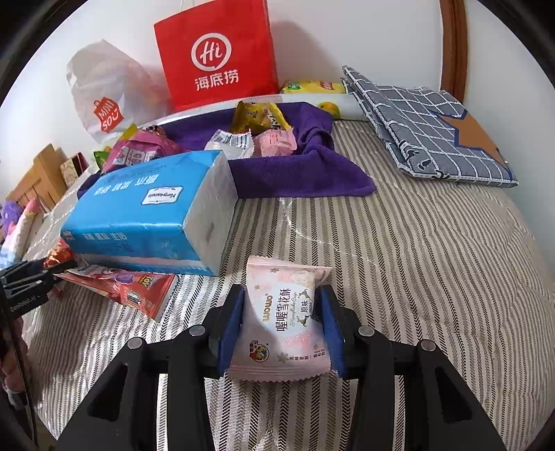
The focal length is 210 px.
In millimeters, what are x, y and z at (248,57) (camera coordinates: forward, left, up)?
(284, 60, 324)

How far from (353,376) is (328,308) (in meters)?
0.035

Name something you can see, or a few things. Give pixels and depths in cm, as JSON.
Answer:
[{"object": "pale pink snack packet", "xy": [281, 323], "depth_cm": 9.7}, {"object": "folded checked cloth", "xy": [427, 132], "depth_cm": 22.9}]

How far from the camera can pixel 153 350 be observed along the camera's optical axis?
0.211 feet

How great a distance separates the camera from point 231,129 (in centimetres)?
27.7

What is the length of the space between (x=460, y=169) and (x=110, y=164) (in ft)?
1.314

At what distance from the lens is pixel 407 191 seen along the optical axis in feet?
0.617

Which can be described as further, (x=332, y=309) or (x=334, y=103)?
(x=334, y=103)

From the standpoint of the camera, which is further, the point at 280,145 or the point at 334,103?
the point at 334,103

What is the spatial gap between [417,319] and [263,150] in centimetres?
19.8

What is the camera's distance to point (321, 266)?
0.136m

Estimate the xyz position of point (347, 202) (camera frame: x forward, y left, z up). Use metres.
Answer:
(0.180, -0.057, 0.030)

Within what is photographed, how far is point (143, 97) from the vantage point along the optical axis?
32.1 cm

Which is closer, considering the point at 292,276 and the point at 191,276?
the point at 292,276

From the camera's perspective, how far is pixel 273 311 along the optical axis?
10.1 centimetres

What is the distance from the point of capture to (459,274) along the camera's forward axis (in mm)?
121

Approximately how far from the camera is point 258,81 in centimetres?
32.1

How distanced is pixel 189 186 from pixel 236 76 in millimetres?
336
